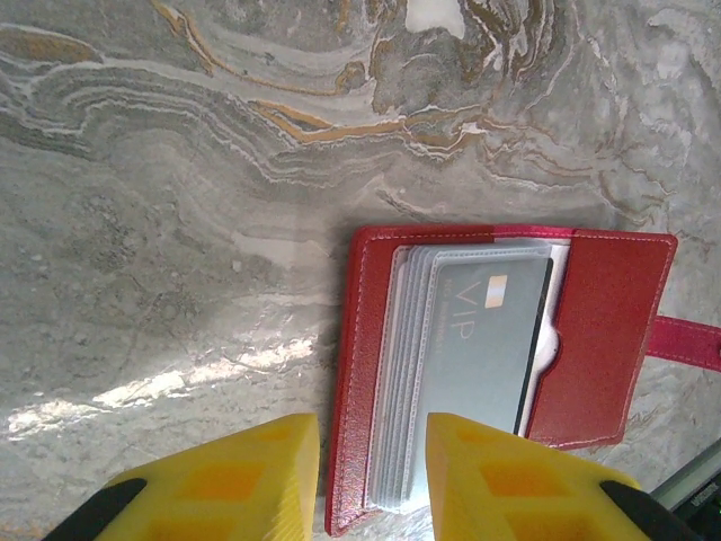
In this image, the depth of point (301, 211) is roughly 11.7 cm.
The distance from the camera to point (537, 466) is 6.8 cm.
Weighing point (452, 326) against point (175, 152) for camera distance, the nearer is point (175, 152).
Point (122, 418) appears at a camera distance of 10.7 cm.
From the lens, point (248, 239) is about 11.2 cm away.
